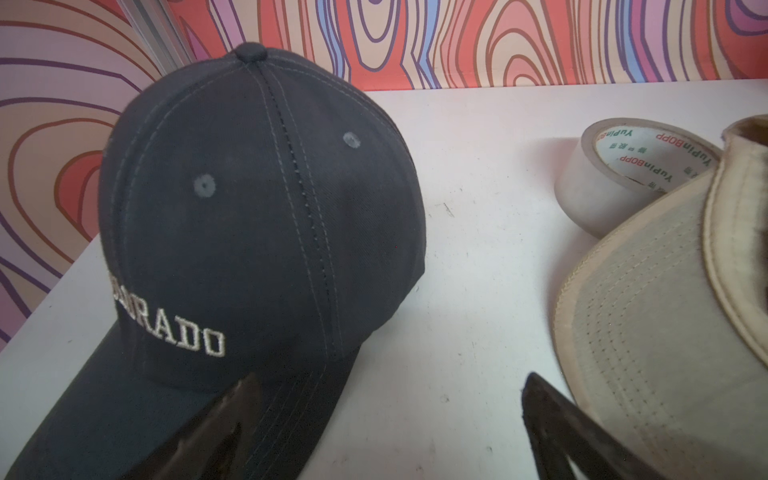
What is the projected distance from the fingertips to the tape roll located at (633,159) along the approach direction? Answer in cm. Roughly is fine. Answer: approx. 18 cm
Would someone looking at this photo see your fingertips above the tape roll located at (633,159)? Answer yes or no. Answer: no
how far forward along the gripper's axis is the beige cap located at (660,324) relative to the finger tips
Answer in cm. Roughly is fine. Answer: approx. 4 cm
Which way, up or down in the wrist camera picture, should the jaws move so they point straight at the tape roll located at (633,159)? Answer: up
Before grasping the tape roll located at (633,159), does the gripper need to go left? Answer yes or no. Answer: no
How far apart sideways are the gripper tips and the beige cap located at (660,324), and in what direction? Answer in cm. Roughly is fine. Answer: 15 cm right
